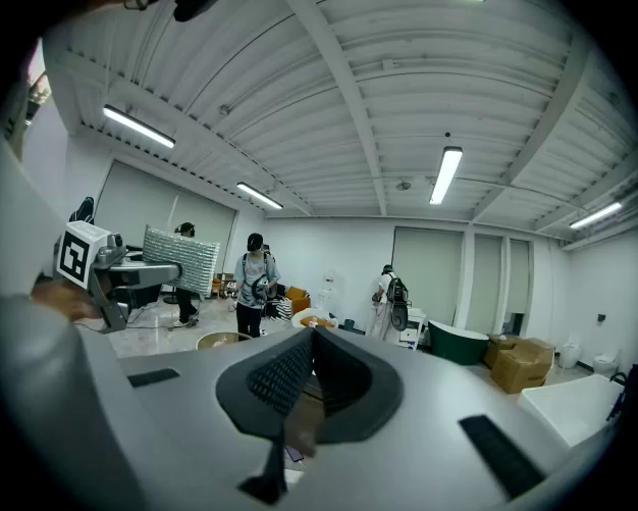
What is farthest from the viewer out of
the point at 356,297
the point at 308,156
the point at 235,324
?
the point at 356,297

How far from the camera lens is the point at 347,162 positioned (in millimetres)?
2050

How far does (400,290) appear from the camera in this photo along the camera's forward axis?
2414mm

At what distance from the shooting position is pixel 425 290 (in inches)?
114.99

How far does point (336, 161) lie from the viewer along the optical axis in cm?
207.1

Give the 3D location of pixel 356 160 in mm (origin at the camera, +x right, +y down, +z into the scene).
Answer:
(542, -1371, 1966)

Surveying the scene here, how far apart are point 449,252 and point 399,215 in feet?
4.67

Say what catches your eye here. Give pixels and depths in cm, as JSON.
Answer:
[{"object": "sponge", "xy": [181, 260], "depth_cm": 18.8}]

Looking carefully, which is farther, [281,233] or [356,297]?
[281,233]

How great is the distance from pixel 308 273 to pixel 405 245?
2.51 metres

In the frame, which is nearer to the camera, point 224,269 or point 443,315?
point 443,315

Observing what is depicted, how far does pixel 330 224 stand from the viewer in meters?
4.03

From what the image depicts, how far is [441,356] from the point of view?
2.05 metres

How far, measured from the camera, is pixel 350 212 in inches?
143.44

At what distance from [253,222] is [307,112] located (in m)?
4.05

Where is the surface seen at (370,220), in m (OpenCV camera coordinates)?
(1.265, -0.848, 3.596)

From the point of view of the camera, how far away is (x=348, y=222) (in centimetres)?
383.6

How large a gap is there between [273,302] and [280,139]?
3324 millimetres
